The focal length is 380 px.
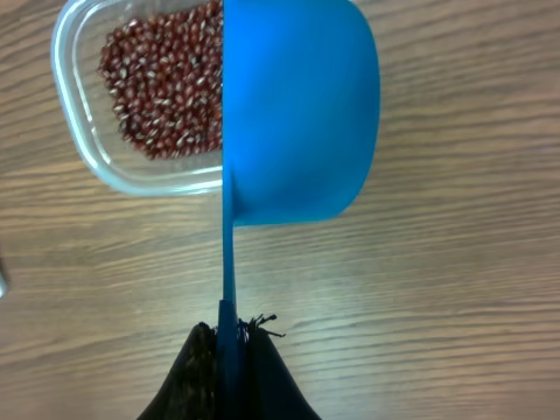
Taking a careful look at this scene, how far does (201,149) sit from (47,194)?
151 mm

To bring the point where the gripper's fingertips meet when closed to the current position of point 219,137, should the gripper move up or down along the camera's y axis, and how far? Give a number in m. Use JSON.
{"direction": "up", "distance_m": 0.082}

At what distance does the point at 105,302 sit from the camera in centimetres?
32.6

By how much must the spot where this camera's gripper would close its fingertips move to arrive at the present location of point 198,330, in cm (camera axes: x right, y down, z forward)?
(-0.9, -0.6, -0.8)

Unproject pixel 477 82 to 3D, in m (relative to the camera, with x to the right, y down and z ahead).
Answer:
(0.129, -0.084, 0.260)

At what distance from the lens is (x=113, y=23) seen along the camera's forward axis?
20.5 cm

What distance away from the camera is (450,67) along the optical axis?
0.845 ft

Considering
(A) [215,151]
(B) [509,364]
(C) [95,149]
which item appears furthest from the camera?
(B) [509,364]

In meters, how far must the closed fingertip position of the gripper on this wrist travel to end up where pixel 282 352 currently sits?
0.26

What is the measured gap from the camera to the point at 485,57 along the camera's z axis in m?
0.26

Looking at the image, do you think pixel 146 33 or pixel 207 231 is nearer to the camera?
pixel 146 33

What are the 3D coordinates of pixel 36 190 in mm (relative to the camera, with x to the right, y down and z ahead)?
(-201, -16, 293)

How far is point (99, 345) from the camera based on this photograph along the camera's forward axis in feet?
1.12

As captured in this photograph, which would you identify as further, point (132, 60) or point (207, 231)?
point (207, 231)

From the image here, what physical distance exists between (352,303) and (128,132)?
8.59 inches

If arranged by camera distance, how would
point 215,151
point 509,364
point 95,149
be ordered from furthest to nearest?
point 509,364
point 215,151
point 95,149

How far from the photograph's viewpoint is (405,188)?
28.6cm

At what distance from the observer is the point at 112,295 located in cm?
32.3

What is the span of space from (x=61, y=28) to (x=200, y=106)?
8.6 centimetres

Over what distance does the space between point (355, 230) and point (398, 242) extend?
0.112ft

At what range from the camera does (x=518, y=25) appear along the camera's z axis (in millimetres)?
249

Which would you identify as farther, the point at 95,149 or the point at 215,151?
the point at 215,151

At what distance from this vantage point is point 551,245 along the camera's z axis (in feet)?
0.97

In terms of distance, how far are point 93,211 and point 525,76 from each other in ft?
1.07

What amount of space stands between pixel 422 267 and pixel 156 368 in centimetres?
25.4

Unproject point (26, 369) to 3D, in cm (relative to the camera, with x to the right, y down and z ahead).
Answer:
(-25.6, 16.1, 35.6)

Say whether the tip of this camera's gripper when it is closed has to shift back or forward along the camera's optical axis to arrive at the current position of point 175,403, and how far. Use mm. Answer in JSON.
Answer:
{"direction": "back", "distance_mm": 36}
